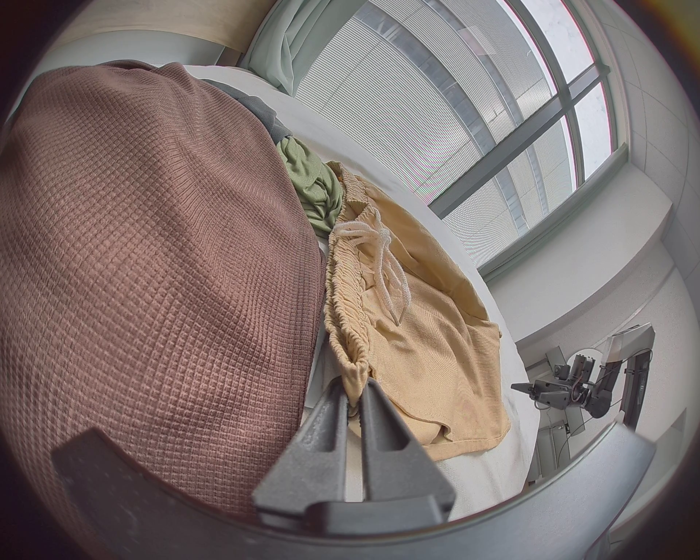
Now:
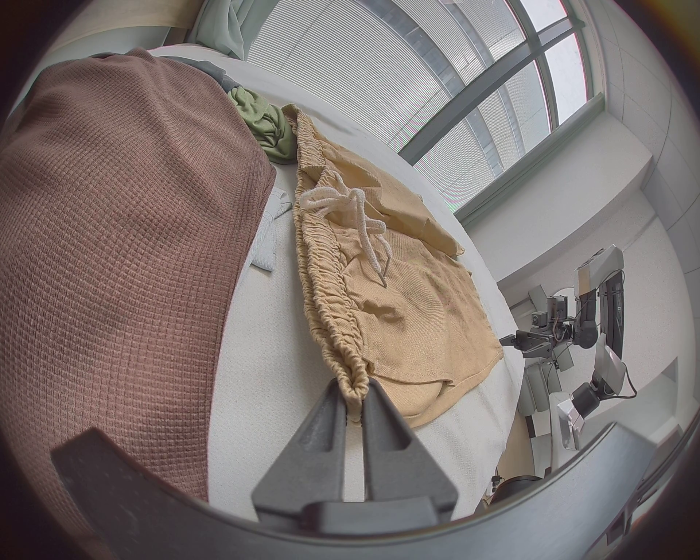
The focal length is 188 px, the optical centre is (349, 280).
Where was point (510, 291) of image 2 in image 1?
[528, 350]
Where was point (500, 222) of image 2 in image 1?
[522, 280]
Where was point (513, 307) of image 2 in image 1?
[529, 367]
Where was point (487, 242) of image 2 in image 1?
[509, 300]
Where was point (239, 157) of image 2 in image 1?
[288, 248]
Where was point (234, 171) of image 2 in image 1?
[283, 277]
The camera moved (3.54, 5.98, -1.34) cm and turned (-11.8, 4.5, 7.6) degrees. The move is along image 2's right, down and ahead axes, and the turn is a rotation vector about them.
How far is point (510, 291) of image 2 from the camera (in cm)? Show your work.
Same point in image 1: (528, 350)
Lens distortion: too large to triangulate
Depth ≈ 183.3 cm
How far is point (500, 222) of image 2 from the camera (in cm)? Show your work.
Same point in image 1: (522, 280)
Lens distortion: too large to triangulate
Depth ≈ 156.9 cm
